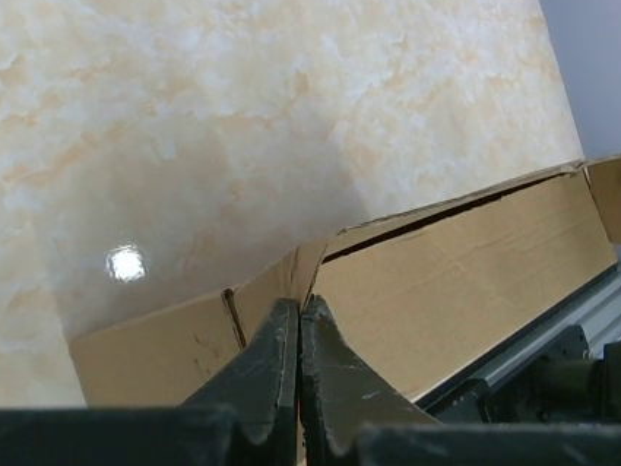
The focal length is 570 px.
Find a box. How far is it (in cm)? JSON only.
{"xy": [425, 287], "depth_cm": 22.4}
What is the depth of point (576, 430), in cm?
3.3
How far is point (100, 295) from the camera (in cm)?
33.4
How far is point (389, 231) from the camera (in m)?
0.216
